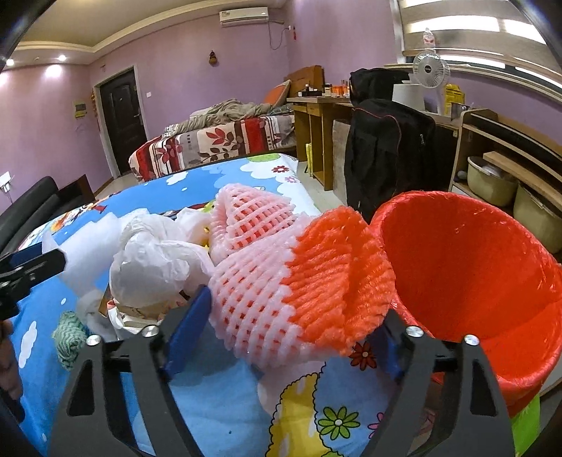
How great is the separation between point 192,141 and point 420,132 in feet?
6.84

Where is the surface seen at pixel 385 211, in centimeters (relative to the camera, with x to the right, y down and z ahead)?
(10.5, -2.1, 20.3)

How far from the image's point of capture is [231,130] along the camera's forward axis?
79.21 inches

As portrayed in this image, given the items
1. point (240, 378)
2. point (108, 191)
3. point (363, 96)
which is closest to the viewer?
point (240, 378)

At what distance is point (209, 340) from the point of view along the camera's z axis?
0.482ft

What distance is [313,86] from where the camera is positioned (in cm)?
190.5

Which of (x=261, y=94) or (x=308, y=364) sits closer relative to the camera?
(x=308, y=364)

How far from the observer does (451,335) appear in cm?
25.9

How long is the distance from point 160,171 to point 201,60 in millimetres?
2205

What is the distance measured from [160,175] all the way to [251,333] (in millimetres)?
2479

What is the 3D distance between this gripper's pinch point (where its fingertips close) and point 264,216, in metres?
0.07

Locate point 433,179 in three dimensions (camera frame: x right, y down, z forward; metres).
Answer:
(0.535, -0.189, 0.613)

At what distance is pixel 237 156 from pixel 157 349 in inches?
90.48

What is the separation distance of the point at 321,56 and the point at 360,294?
8.429 ft

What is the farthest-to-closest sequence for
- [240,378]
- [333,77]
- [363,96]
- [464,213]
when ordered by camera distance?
1. [333,77]
2. [363,96]
3. [464,213]
4. [240,378]

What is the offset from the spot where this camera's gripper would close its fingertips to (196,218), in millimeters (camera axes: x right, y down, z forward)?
(-81, -49, 60)

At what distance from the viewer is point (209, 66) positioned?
2.62 m

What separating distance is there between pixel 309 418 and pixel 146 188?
0.57m

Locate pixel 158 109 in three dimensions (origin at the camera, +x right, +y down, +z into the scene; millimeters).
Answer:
(-2146, -2115, 2829)

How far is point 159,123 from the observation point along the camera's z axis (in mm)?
2968

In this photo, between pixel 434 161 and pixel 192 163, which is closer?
pixel 434 161

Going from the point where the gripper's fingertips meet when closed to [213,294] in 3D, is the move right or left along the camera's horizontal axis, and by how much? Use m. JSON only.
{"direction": "left", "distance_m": 0.037}

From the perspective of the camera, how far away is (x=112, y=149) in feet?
9.91

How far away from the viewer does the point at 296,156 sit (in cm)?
238.7

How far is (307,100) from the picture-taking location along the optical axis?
54.54 inches

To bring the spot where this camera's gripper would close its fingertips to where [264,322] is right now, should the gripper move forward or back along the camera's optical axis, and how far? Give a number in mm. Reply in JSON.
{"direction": "back", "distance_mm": 43}

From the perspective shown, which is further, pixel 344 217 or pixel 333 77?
pixel 333 77
